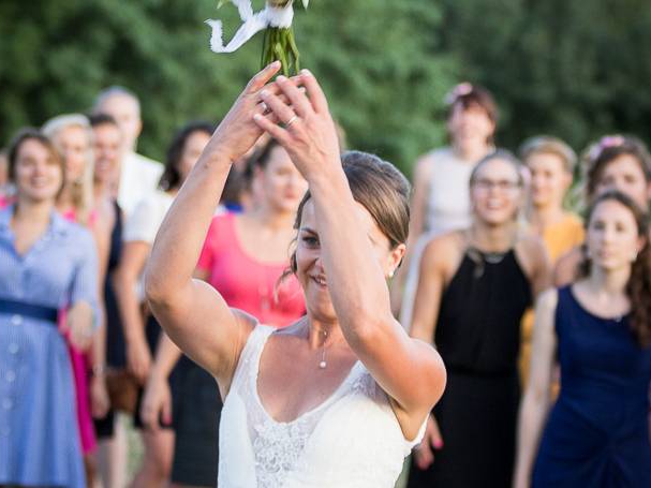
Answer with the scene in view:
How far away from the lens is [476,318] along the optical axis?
43.8 feet

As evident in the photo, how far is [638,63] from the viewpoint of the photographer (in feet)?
222

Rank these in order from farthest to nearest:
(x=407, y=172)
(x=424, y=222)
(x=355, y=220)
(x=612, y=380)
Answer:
(x=407, y=172) → (x=424, y=222) → (x=612, y=380) → (x=355, y=220)

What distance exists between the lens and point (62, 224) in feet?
47.2

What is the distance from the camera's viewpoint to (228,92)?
5099 centimetres

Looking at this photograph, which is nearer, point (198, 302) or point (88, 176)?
point (198, 302)

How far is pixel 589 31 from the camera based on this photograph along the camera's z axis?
2704 inches

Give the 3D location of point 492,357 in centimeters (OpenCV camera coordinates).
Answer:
(77, 53, 1338)

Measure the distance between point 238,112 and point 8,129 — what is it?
4204 cm

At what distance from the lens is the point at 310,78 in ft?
19.4

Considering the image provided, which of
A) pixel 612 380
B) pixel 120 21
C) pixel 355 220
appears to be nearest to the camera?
pixel 355 220

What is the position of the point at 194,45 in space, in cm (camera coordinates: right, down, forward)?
(-222, -337, 4907)

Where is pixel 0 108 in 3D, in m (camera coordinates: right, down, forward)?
(-5.38, -2.24, 47.85)

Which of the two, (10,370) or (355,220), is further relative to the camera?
(10,370)

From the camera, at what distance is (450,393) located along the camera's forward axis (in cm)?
1346

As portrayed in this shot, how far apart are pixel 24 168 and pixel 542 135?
55597 mm

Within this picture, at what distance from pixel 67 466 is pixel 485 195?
99.3 inches

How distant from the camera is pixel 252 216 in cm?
1300

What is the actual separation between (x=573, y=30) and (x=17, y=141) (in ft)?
181

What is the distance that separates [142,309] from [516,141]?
56961mm

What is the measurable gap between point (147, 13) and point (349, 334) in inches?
1745

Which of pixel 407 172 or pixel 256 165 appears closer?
pixel 256 165

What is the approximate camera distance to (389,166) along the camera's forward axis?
269 inches
